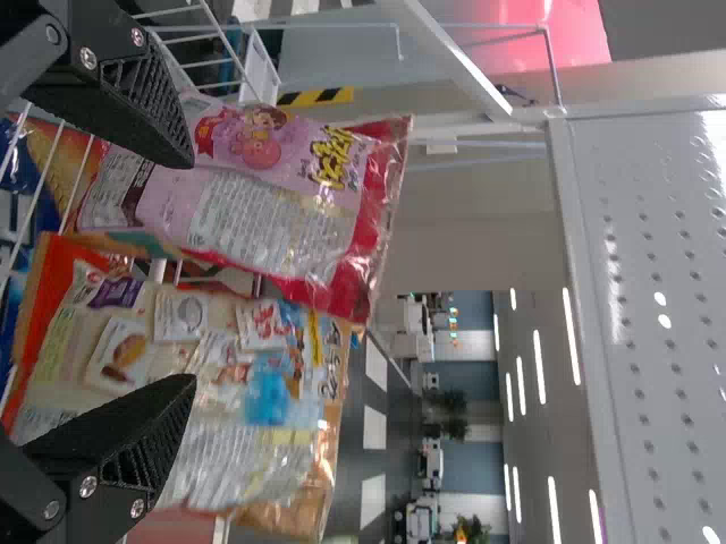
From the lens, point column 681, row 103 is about 35.4 cm away.
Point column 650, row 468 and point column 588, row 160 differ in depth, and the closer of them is point column 650, row 468.
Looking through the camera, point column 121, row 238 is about 28.8 cm away.
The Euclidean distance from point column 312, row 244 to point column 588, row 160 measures 22.9 cm.
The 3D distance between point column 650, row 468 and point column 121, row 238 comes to 36.0 cm.
